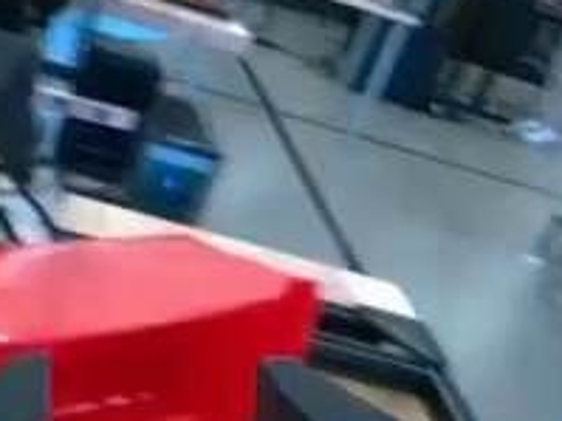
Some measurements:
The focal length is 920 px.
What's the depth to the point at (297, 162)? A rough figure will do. Roughly 4.3 m.
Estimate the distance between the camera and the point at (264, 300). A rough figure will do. Depth: 0.5 m.
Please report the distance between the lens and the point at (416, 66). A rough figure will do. The camera is 5.5 m from the point at (416, 66).
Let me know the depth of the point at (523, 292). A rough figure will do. The camera is 3.9 m from the point at (523, 292).
